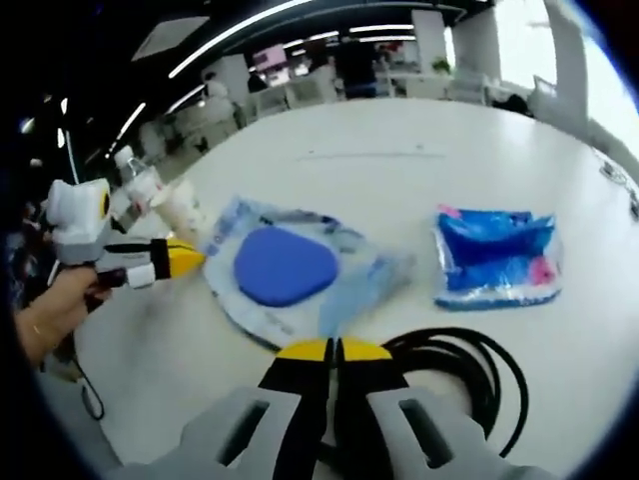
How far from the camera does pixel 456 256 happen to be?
0.473 feet

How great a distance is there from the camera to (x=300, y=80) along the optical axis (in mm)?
1996

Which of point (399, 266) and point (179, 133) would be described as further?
point (179, 133)

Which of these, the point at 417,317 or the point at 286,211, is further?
the point at 286,211

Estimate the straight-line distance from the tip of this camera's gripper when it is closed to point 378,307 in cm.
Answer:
3.3

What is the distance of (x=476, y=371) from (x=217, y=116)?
373.1cm

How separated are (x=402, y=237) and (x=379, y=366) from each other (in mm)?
132

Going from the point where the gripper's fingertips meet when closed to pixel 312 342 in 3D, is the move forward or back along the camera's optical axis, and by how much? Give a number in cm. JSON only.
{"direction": "back", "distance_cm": 2.8}

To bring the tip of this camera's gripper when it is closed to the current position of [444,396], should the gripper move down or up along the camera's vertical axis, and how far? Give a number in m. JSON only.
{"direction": "down", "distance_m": 0.038}

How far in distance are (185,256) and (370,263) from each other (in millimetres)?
184

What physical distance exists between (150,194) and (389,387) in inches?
14.39

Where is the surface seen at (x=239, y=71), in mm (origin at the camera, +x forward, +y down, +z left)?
(3197, -3800, 1988)

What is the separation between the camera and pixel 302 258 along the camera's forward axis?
18.0 cm

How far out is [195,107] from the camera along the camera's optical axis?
3372 millimetres

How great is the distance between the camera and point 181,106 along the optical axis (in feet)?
10.859

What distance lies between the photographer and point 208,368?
0.436 ft

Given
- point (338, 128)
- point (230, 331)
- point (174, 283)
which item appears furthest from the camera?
point (338, 128)

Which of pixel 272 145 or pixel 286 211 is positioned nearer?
pixel 286 211

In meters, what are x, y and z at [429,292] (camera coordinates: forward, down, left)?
(0.146, 0.036, -0.076)

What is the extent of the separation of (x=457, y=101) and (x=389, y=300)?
3.082m

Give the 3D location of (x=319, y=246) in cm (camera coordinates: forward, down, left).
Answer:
(18.6, 0.2, 0.9)

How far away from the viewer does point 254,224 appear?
0.752ft

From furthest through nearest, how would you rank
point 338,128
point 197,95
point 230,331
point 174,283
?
point 197,95 > point 338,128 > point 174,283 > point 230,331

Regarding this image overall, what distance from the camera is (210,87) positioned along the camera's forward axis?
7.016ft

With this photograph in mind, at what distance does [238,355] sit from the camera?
14.0 cm

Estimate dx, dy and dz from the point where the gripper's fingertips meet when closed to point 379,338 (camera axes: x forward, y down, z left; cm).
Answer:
(0.4, 0.8, -2.3)

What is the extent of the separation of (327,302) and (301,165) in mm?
262
